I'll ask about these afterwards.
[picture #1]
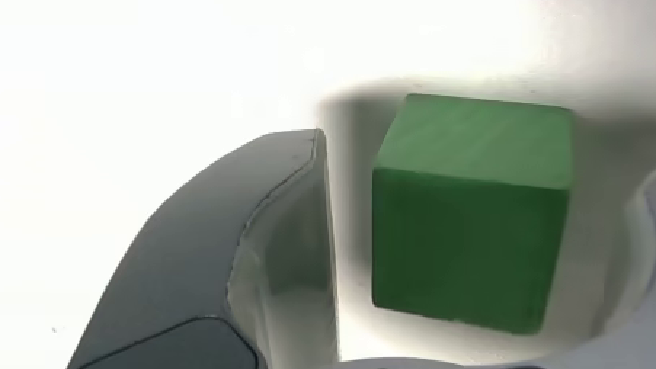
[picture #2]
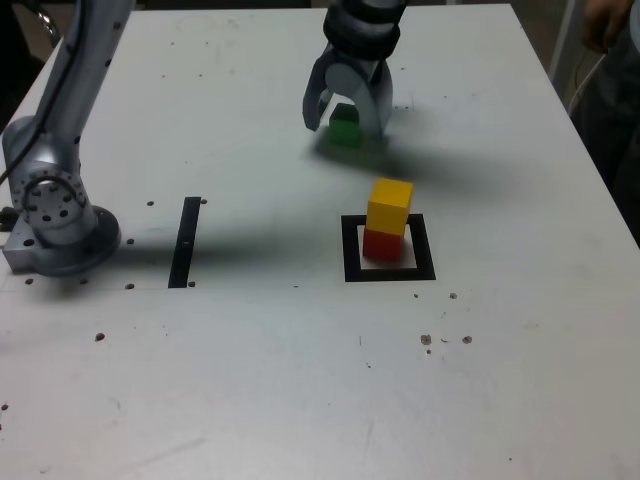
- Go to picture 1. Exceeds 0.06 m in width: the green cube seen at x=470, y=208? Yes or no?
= no
